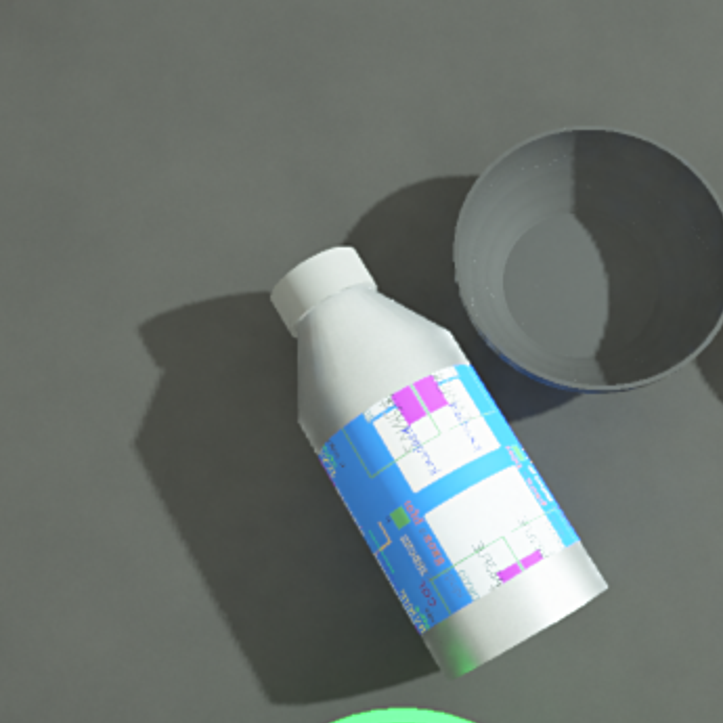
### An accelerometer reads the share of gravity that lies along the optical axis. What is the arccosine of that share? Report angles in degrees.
16

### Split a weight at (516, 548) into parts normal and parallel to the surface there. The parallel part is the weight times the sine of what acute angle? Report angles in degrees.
13

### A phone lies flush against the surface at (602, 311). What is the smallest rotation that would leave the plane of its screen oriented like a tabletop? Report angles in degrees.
0

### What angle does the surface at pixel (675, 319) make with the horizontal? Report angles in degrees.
44

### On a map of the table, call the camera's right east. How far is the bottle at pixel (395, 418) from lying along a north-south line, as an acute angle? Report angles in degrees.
28

